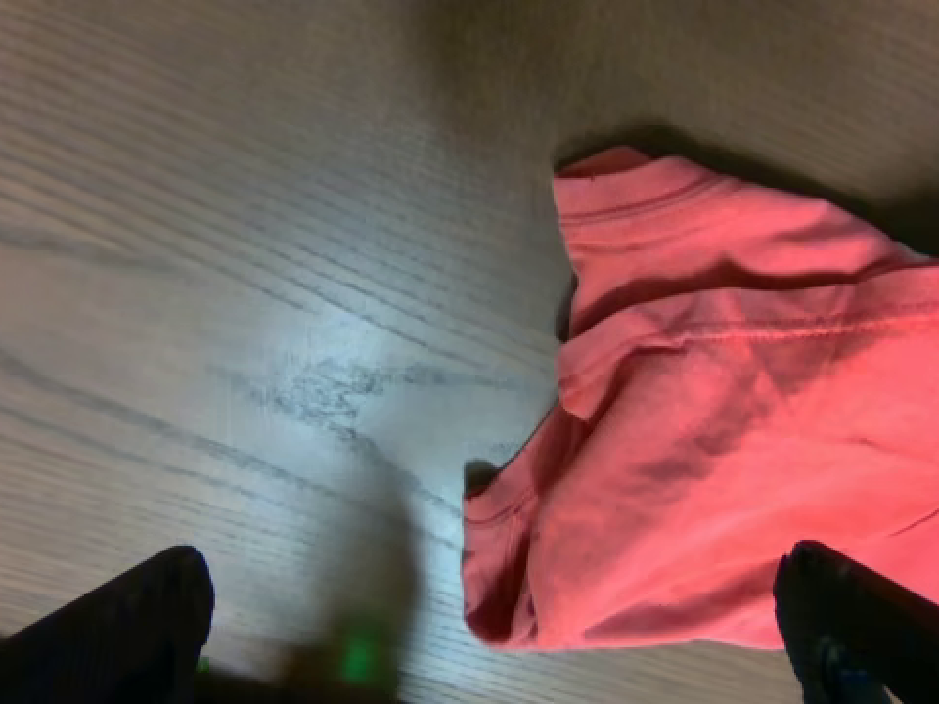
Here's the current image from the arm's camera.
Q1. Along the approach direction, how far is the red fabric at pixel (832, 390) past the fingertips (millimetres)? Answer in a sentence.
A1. Along where the gripper points, the separation between its tips and the red fabric at pixel (832, 390) is 140 mm.

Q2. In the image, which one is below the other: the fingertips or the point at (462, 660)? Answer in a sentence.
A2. The point at (462, 660) appears below the fingertips in the image.

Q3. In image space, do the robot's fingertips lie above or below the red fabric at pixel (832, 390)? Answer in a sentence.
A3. The robot's fingertips appear below the red fabric at pixel (832, 390) in the frame.

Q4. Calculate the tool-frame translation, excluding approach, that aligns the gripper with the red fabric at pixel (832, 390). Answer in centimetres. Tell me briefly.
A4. You'd move 12.9 cm to the right and 4.7 cm down.

